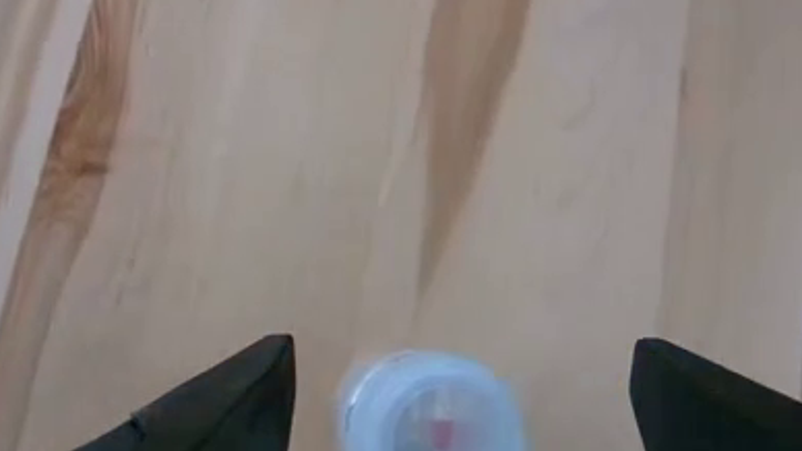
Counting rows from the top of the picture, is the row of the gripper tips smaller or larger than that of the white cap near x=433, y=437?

Smaller.

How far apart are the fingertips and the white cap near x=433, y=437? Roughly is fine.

8 centimeters.

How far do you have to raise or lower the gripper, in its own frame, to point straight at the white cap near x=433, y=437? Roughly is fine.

5 centimeters down.

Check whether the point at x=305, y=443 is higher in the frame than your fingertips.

No.

